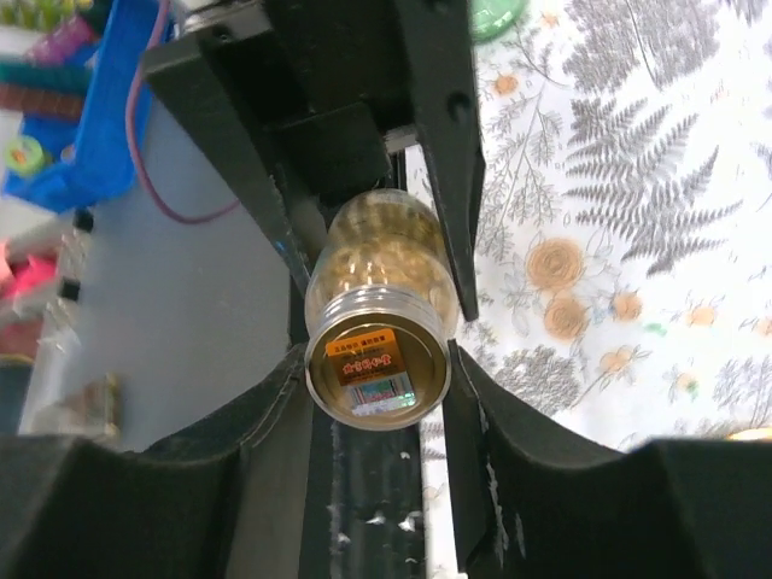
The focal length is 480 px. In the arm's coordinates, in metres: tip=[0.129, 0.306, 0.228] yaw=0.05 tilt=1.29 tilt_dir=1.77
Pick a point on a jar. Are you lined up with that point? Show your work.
Jar: pixel (381, 302)
Where the gripper would land if lowered vertically: (382, 355)
Error right in the picture ≈ 0.013 m
Error up in the picture ≈ 0.005 m
Picture right, in the arm's axes = (cos(yaw), sin(yaw)) = (cos(0.05), sin(0.05)) = (0.999, 0.050)
Picture up, in the arm's axes = (-sin(yaw), cos(yaw)) = (-0.050, 0.999)
Move = error right × picture right + error up × picture up = 0.013 × (0.999, 0.050) + 0.005 × (-0.050, 0.999) = (0.013, 0.006) m
New position = tip + move = (0.129, 0.306) + (0.013, 0.006) = (0.142, 0.312) m
Length of the move = √(0.013² + 0.006²) = 0.014 m
Lined up (within 0.02 m)? 0.014 < 0.02, so yes
